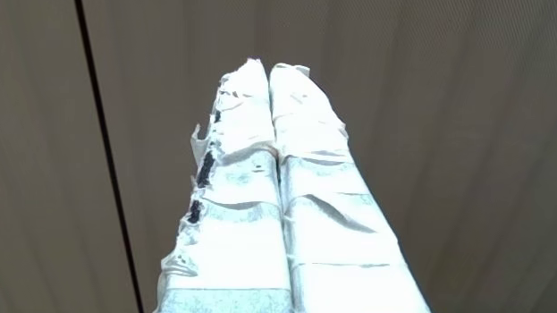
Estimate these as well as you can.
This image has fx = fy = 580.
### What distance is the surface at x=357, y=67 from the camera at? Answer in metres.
Looks like 0.385 metres.

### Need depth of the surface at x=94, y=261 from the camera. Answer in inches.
The depth is 20.3 inches.

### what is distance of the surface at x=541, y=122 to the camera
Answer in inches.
Estimated at 17.4 inches.

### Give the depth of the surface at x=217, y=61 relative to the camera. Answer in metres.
Around 0.369 metres.

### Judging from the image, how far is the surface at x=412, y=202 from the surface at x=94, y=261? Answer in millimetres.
~280 millimetres

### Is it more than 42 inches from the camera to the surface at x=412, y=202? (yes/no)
no

